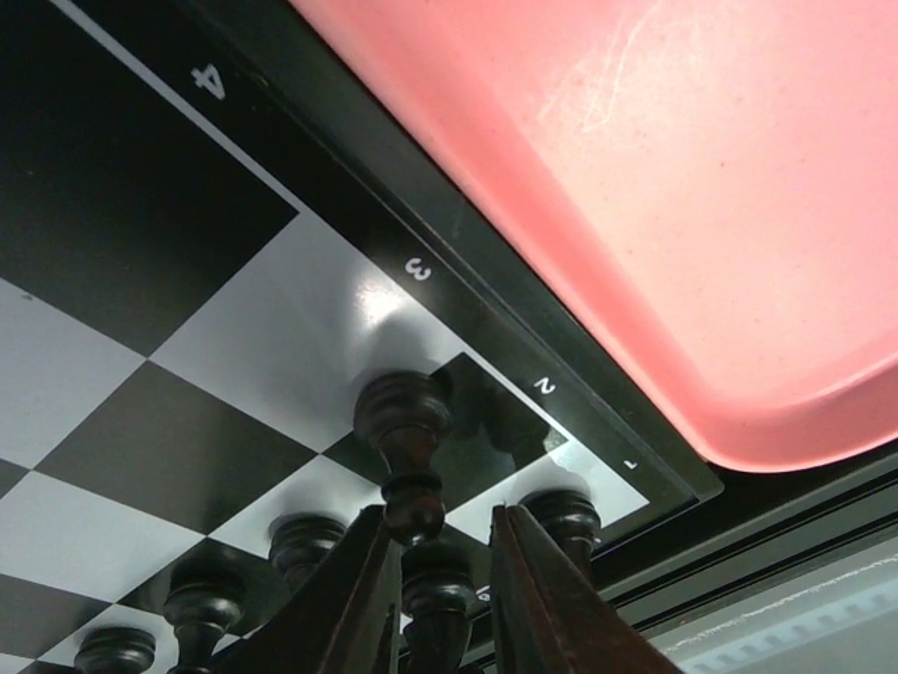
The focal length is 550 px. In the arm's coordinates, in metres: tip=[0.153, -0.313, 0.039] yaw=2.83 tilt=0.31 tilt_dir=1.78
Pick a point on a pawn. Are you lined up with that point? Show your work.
Pawn: pixel (110, 649)
Going straight down, the gripper lands at: (438, 484)
Gap right in the image ≈ -0.073 m
Gap up in the image ≈ -0.039 m
Image right, in the arm's axes = (cos(yaw), sin(yaw)) = (cos(2.83), sin(2.83)) = (-0.952, 0.307)
Image up, in the arm's axes = (-sin(yaw), cos(yaw)) = (-0.307, -0.952)
Move = gap right × image right + gap up × image up = -0.073 × (-0.952, 0.307) + (-0.039) × (-0.307, -0.952) = (0.081, 0.015) m
Goal = tip + move = (0.153, -0.313) + (0.081, 0.015) = (0.234, -0.298) m
Distance to move = √(0.081² + 0.015²) = 0.082 m
Lined up (within 0.02 m)? 0.082 ≥ 0.02, so no
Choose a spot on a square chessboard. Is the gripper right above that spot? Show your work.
Square chessboard: pixel (194, 330)
Going straight down, the gripper lands at: (438, 484)
Gap right in the image ≈ -0.032 m
Gap up in the image ≈ 0.041 m
Image right, in the arm's axes = (cos(yaw), sin(yaw)) = (cos(2.83), sin(2.83)) = (-0.952, 0.307)
Image up, in the arm's axes = (-sin(yaw), cos(yaw)) = (-0.307, -0.952)
Move = gap right × image right + gap up × image up = -0.032 × (-0.952, 0.307) + 0.041 × (-0.307, -0.952) = (0.018, -0.049) m
Goal = tip + move = (0.153, -0.313) + (0.018, -0.049) = (0.171, -0.362) m
Distance to move = √(0.018² + (-0.049)²) = 0.052 m
Lined up (within 0.02 m)? 0.052 ≥ 0.02, so no
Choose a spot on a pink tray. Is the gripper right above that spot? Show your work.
Pink tray: pixel (684, 157)
Going straight down, the gripper lands at: (438, 484)
Gap right in the image ≈ 0.040 m
Gap up in the image ≈ 0.056 m
Image right, in the arm's axes = (cos(yaw), sin(yaw)) = (cos(2.83), sin(2.83)) = (-0.952, 0.307)
Image up, in the arm's axes = (-sin(yaw), cos(yaw)) = (-0.307, -0.952)
Move = gap right × image right + gap up × image up = 0.040 × (-0.952, 0.307) + 0.056 × (-0.307, -0.952) = (-0.055, -0.041) m
Goal = tip + move = (0.153, -0.313) + (-0.055, -0.041) = (0.098, -0.354) m
Distance to move = √((-0.055)² + (-0.041)²) = 0.069 m
Lined up (within 0.02 m)? 0.069 ≥ 0.02, so no
